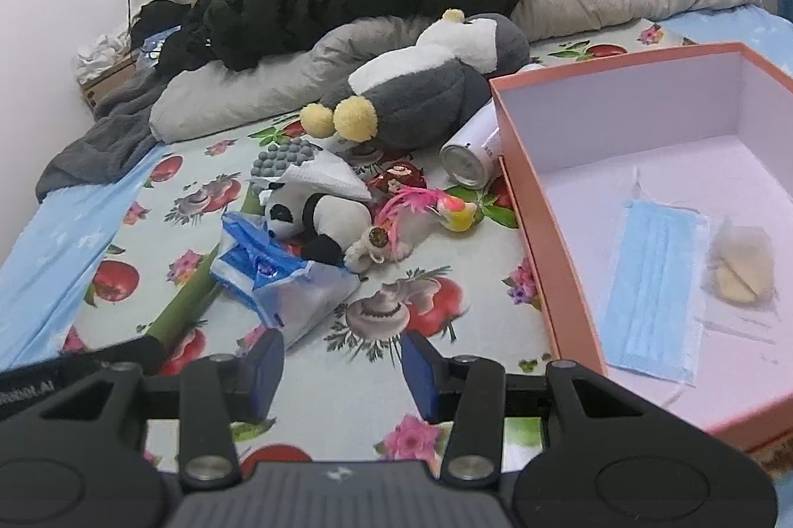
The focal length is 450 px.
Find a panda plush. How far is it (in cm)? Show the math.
Position in the image: (329, 223)
Endpoints: (264, 207), (358, 239)
Apparent size = √((358 − 264)² + (239 − 207)²) = 99 px
Actual size ≈ 10.0 cm
Distance from the camera = focal length × actual size ÷ apparent size = 450 × 10.0 ÷ 99 = 45.5 cm
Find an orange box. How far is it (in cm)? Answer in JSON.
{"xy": [710, 131], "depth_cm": 35.8}
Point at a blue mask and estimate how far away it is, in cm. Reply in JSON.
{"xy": [650, 331], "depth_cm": 26.6}
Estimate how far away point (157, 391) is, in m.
0.090
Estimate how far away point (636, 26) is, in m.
0.579
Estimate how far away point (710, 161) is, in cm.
34.5
